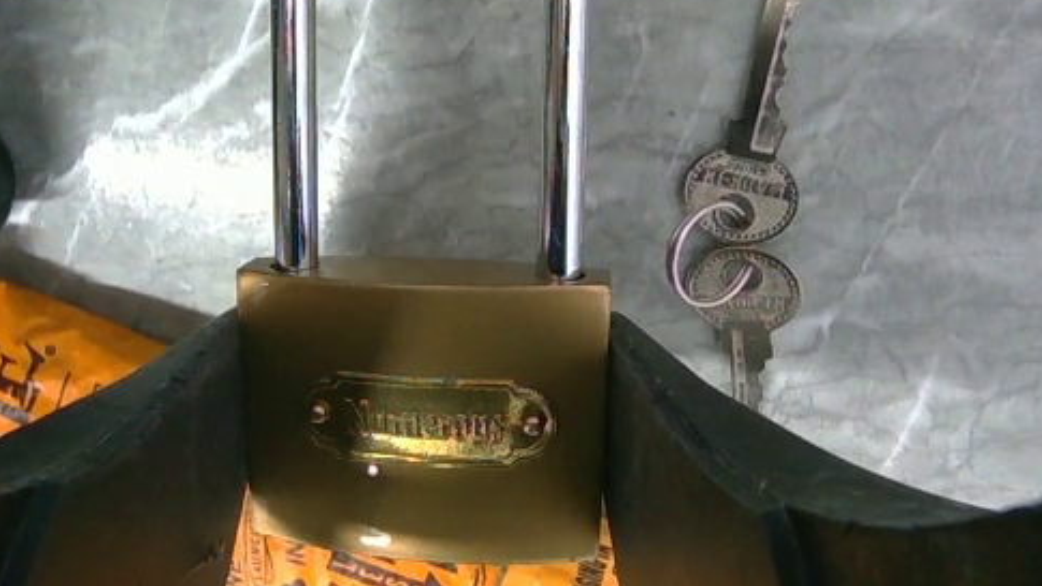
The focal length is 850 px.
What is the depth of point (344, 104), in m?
0.156
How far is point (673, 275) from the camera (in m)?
0.157
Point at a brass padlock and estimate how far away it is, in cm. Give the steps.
Pixel: (424, 398)
Edge pixels: (276, 171), (583, 171)
Span in pixels = 583 - 276 = 307 px
True span ≈ 4.7 cm
Distance from the camera = focal length * true span / span in pixels = 850 * 4.7 / 307 = 13.0 cm
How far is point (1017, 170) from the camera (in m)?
0.140
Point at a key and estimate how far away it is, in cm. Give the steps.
Pixel: (772, 299)
Edge pixels: (720, 336), (799, 303)
Span in pixels = sqrt((799 - 720)^2 + (336 - 303)^2) = 86 px
True span ≈ 1.6 cm
Distance from the camera = focal length * true span / span in pixels = 850 * 1.6 / 86 = 15.8 cm
